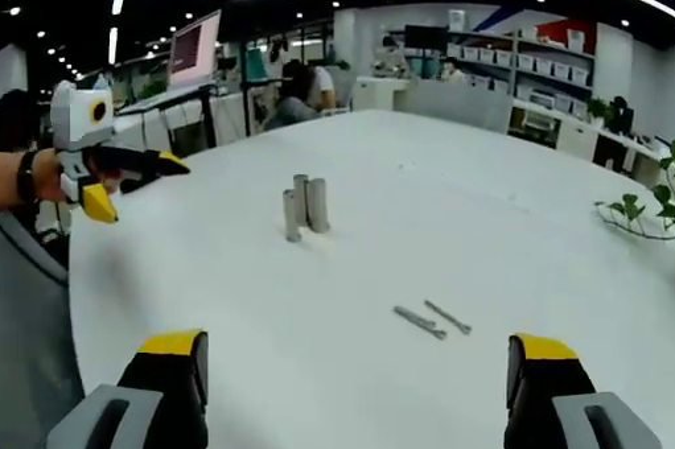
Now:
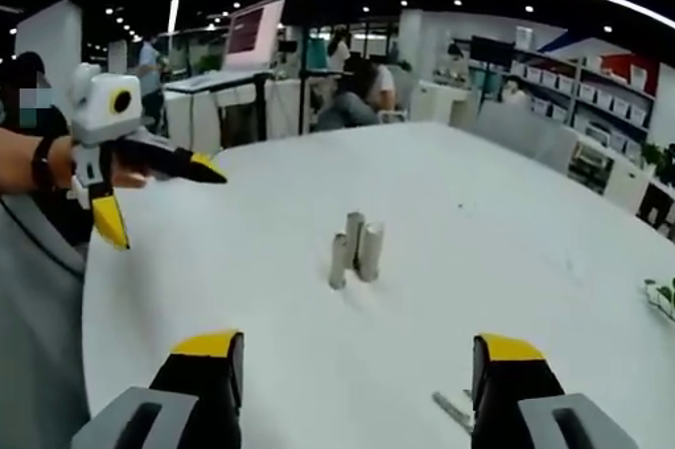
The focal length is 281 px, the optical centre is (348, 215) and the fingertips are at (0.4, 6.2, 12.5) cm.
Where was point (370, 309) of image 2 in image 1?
[325, 252]
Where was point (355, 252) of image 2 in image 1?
[306, 212]
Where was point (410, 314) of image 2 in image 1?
[362, 251]
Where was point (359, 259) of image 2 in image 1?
[311, 217]
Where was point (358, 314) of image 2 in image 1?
[315, 257]
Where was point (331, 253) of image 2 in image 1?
[283, 212]
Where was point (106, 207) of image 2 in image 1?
[96, 191]
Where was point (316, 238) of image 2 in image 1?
[271, 209]
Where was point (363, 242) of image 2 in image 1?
[310, 195]
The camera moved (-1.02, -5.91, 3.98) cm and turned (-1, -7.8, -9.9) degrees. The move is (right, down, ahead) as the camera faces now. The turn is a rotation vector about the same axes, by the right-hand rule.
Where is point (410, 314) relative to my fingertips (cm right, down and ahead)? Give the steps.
Match in image 1: (362, 251)
Lens distortion: too large to triangulate
Depth ≈ 26.4 cm
Right of the camera ≈ 6.2 cm
Down from the camera ≈ 9.9 cm
From the fingertips = (right, down, depth) − fingertips = (6.2, 9.9, 26.4) − (0.4, 6.2, 12.5) = (5.8, 3.7, 13.9) cm
Is that point where the fingertips would close? no
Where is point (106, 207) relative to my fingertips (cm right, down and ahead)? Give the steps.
Match in image 1: (96, 191)
Lens distortion: too large to triangulate
Depth ≈ 15.6 cm
Right of the camera ≈ -18.6 cm
Down from the camera ≈ -0.6 cm
From the fingertips = (right, down, depth) − fingertips = (-18.6, -0.6, 15.6) − (0.4, 6.2, 12.5) = (-19.0, -6.8, 3.1) cm
Is that point where the fingertips would close? no
